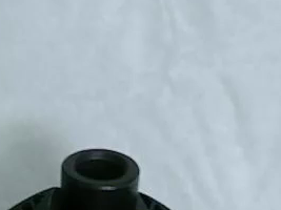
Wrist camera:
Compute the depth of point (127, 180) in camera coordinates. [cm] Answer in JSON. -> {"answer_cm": 12.0}
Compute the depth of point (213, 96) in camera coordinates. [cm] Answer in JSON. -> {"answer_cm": 15.2}
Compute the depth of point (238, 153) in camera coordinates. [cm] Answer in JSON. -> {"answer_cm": 15.0}
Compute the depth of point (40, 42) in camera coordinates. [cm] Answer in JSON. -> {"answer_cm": 15.5}
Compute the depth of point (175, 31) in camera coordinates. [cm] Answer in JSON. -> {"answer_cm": 15.5}
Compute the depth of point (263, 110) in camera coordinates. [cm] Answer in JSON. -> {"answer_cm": 15.2}
